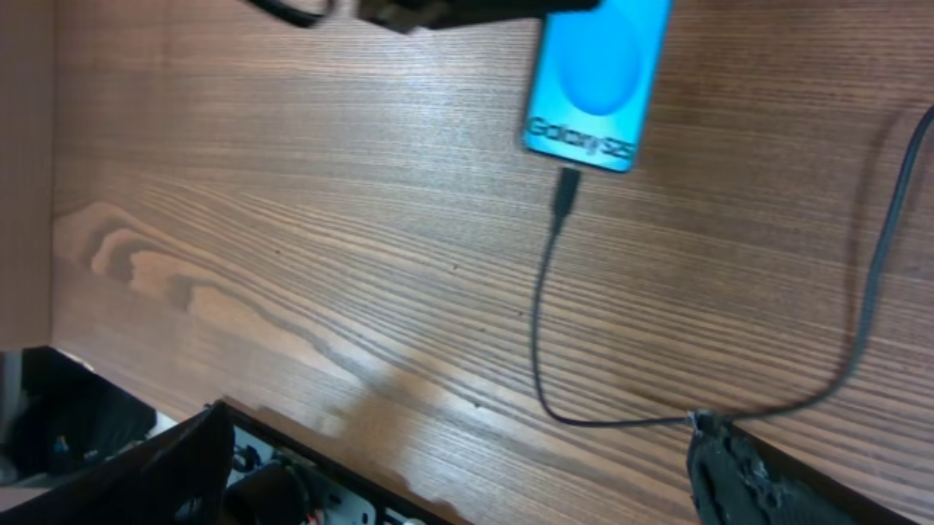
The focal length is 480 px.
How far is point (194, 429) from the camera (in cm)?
8.1
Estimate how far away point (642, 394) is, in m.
0.314
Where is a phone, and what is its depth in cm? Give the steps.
Position in the image: (601, 43)
Endpoints: (537, 64), (651, 87)
Size in pixels = sqrt((651 - 537)^2 + (87 - 64)^2) = 116 px
Actual size: about 5.5 cm
Depth = focal length * actual size / size in pixels = 480 * 5.5 / 116 = 22.8 cm
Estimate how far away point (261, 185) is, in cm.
47.3
